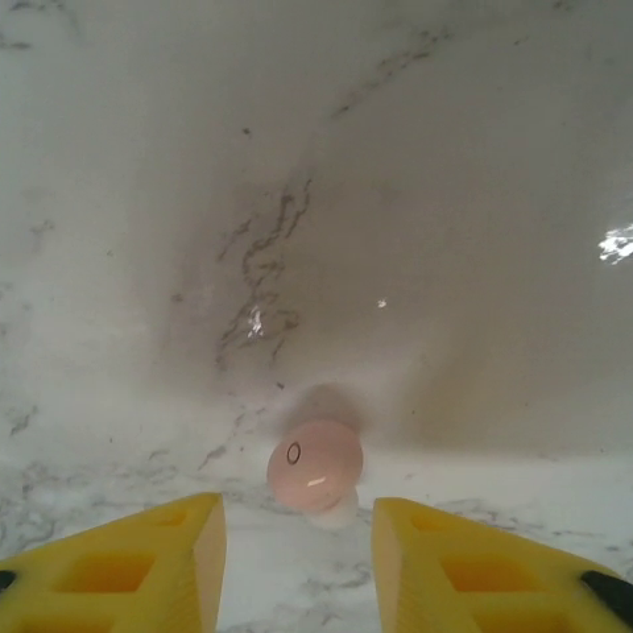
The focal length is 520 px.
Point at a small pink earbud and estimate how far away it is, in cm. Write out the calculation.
Location: (315, 464)
Endpoints: (268, 466), (361, 466)
Apparent size = 361 - 268 = 93 px
Physical size ≈ 1.8 cm
Depth = focal length * physical size / apparent size = 520 * 1.8 / 93 = 10.1 cm
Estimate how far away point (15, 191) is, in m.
0.095
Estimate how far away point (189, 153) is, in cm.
8.3
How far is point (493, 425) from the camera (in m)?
0.096
